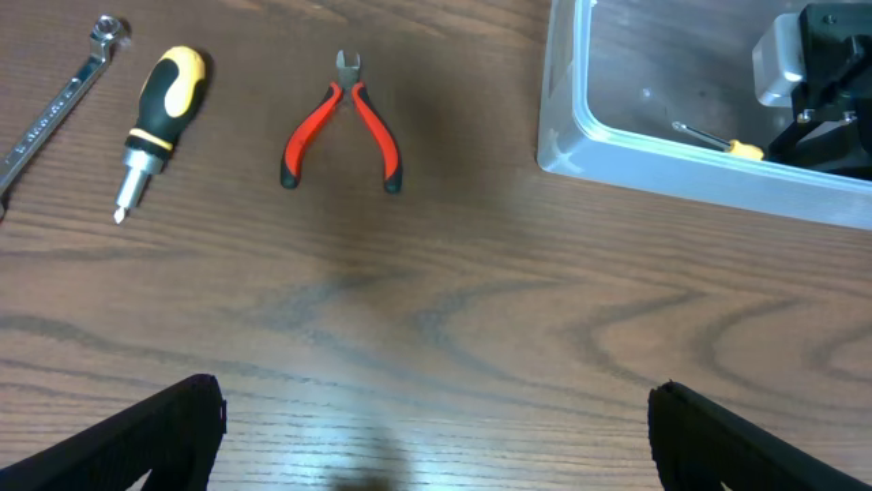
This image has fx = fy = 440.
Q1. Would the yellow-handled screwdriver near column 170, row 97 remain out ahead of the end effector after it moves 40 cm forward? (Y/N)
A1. N

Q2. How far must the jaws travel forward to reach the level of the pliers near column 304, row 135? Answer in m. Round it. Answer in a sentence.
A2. To be level with the pliers near column 304, row 135, the gripper must still advance 0.23 m.

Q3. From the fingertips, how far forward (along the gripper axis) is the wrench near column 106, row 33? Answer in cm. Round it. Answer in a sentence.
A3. The remaining forward travel before the fingers are even with the wrench near column 106, row 33 is 26 cm.

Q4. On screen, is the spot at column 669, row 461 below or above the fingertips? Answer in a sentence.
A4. In the camera image, the spot at column 669, row 461 is below the fingertips.

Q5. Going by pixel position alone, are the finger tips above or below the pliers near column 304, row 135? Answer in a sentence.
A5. In the frame, the finger tips are below the pliers near column 304, row 135.

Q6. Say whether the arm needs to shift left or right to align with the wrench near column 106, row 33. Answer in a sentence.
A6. Relative to my fingers, the wrench near column 106, row 33 is on my left.

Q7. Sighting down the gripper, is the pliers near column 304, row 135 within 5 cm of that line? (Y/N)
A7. N

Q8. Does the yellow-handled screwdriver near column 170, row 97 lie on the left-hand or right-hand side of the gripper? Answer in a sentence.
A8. Measured against the claw, the yellow-handled screwdriver near column 170, row 97 lies left.

